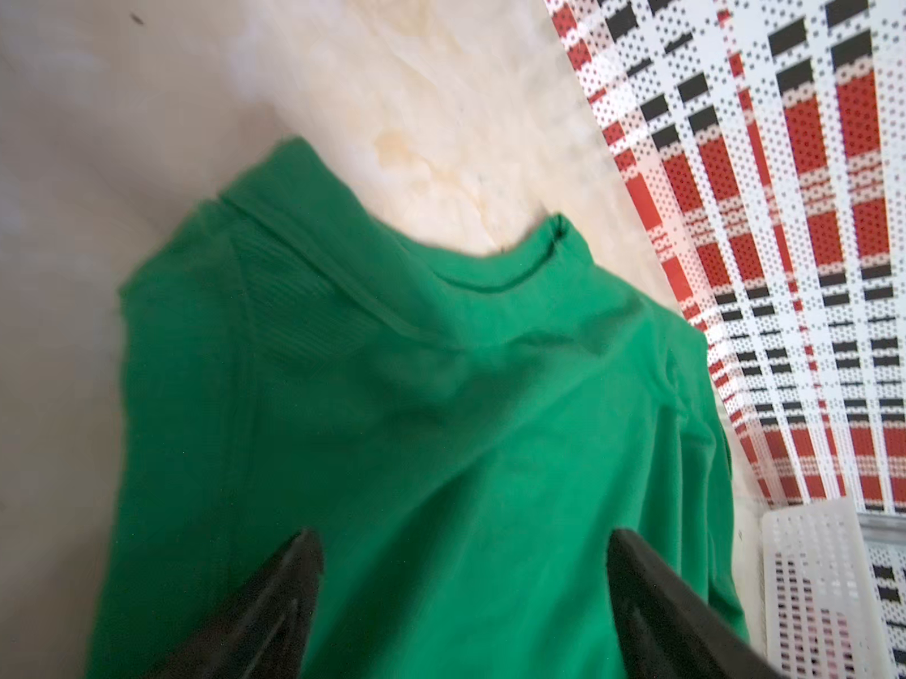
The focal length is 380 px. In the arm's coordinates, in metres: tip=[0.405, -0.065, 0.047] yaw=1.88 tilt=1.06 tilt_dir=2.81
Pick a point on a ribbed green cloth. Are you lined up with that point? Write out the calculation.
Ribbed green cloth: pixel (343, 333)
Spot straight below the gripper: (376, 539)
Error right in the picture ≈ -0.018 m
Error up in the picture ≈ 0.057 m
Picture right, in the arm's axes = (cos(yaw), sin(yaw)) = (cos(1.88), sin(1.88)) = (-0.304, 0.953)
Picture up, in the arm's axes = (-sin(yaw), cos(yaw)) = (-0.953, -0.304)
Move = error right · picture right + error up · picture up = -0.018 · (-0.304, 0.953) + 0.057 · (-0.953, -0.304) = (-0.049, -0.034) m
Goal = tip + move = (0.405, -0.065) + (-0.049, -0.034) = (0.356, -0.099) m
Distance to move = √((-0.049)² + (-0.034)²) = 0.060 m
Lined up (within 0.02 m)? 0.060 ≥ 0.02, so no
